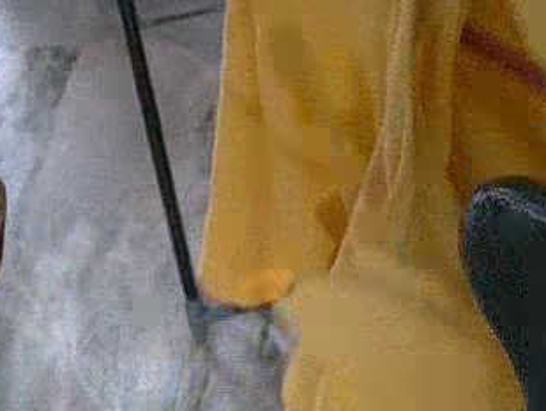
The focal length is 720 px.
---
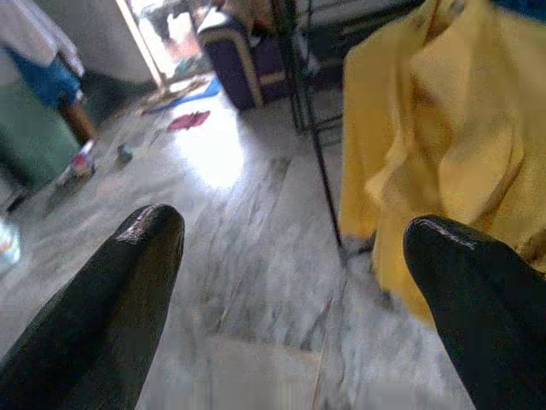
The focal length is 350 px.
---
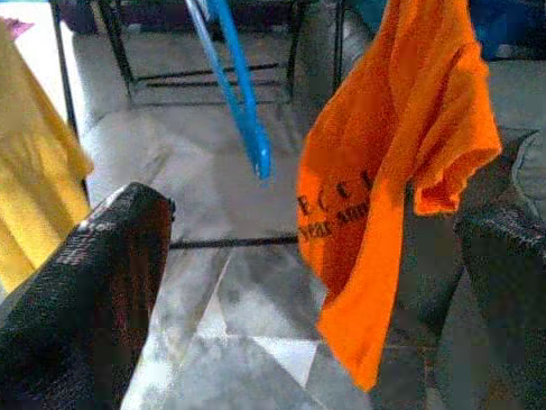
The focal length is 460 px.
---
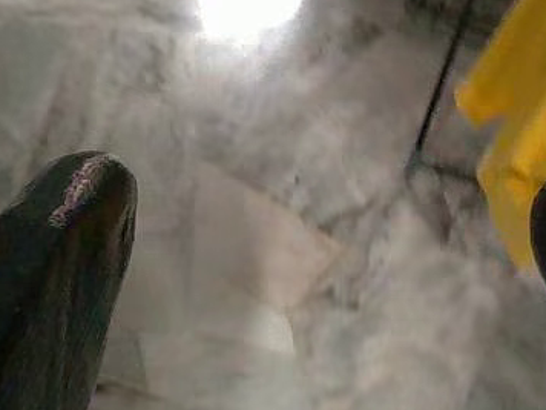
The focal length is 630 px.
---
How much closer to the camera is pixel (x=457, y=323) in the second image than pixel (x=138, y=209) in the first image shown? 944 mm
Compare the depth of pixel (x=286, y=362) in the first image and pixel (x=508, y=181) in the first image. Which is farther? Pixel (x=286, y=362) in the first image
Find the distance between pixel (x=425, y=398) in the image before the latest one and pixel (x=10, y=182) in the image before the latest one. Around 799 mm
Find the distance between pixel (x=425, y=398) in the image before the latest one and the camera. Around 853 mm
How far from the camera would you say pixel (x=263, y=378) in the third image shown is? Around 866 mm
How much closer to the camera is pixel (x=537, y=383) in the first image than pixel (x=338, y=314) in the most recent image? 970 mm
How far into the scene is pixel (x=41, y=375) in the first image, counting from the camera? Around 865 mm
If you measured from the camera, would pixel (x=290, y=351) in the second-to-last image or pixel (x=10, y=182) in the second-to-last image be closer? Pixel (x=10, y=182) in the second-to-last image
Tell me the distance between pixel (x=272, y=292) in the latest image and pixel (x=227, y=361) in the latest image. Around 149 mm
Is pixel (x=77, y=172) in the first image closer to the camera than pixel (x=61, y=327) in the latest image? Nope
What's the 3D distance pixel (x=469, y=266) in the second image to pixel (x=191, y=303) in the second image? Around 1081 mm
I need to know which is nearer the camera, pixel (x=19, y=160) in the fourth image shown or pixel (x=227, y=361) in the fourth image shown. Pixel (x=227, y=361) in the fourth image shown
